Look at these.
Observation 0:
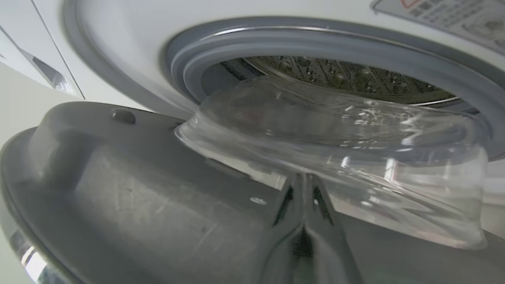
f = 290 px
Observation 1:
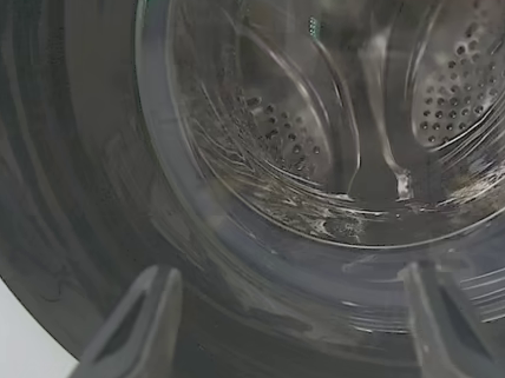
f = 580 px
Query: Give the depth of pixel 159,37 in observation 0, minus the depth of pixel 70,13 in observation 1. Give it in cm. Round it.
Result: -6 cm
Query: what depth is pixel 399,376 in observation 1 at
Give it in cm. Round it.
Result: about 35 cm
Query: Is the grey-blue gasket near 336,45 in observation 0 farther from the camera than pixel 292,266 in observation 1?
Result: nope
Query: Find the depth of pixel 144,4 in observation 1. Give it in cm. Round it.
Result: about 30 cm
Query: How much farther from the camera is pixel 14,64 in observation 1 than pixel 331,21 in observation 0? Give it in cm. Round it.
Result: 13 cm
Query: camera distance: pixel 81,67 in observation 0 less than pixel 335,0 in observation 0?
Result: nope
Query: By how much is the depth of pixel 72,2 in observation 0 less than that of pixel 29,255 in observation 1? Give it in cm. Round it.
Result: 12 cm
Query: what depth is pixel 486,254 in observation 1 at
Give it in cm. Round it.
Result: about 37 cm
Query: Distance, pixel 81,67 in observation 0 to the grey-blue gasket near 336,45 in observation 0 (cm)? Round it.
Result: about 25 cm
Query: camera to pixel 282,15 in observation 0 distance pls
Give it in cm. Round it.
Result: about 16 cm
